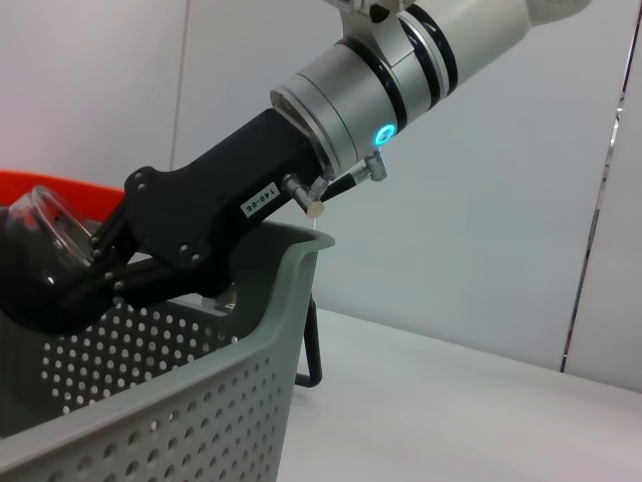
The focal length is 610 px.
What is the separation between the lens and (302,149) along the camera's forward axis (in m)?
0.302

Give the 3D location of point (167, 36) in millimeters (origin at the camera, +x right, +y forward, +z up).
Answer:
(-136, 569, 193)

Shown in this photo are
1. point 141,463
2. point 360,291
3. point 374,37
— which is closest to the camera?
point 141,463

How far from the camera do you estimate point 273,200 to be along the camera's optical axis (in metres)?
0.312

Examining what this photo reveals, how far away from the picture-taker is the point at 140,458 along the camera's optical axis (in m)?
0.196

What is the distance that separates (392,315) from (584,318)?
0.860ft

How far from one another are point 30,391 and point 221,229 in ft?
0.718

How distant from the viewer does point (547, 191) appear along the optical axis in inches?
32.44

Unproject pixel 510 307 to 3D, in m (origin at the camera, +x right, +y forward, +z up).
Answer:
(0.274, 0.858, -0.087)

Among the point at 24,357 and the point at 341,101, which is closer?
the point at 341,101

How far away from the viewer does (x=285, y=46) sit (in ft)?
3.001

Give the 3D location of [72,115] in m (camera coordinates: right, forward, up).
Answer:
(-0.212, 0.541, 0.113)

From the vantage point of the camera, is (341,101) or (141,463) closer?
(141,463)

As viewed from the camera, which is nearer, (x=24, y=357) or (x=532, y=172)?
(x=24, y=357)

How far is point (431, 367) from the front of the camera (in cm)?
74.9

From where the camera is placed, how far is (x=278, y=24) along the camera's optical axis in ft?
2.999

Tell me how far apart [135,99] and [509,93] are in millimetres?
509

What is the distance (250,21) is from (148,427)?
2.736 ft

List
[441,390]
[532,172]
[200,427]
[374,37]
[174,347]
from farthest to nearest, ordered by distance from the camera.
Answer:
[532,172], [441,390], [174,347], [374,37], [200,427]

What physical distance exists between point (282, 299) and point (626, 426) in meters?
0.544

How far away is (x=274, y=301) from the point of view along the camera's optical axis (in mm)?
265

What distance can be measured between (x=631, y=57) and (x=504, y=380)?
17.05 inches

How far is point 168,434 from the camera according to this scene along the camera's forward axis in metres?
0.208
